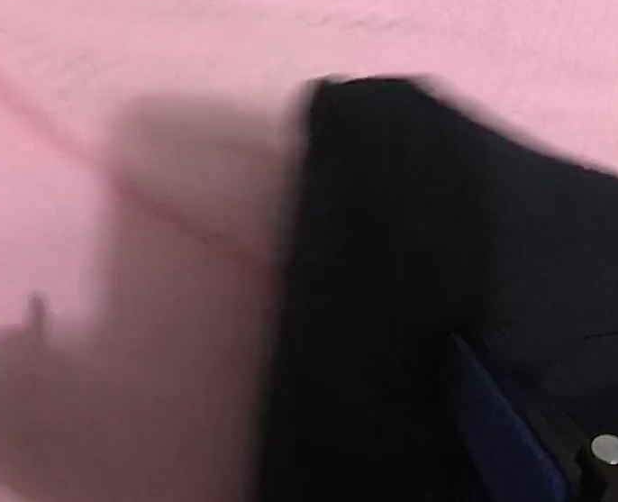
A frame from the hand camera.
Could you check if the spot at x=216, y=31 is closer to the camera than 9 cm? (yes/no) No.
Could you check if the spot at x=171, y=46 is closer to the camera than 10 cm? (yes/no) No.
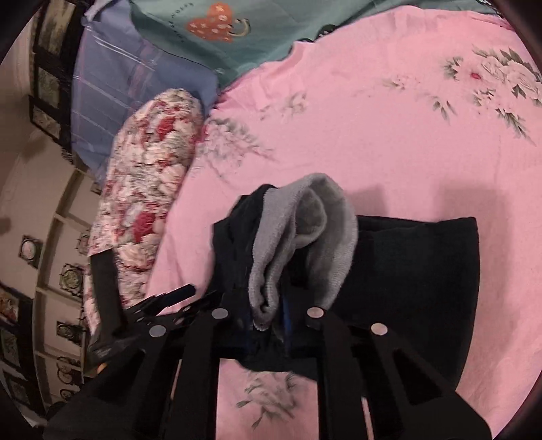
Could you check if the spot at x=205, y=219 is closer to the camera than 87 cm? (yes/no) Yes.
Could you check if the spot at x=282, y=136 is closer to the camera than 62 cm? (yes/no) Yes.
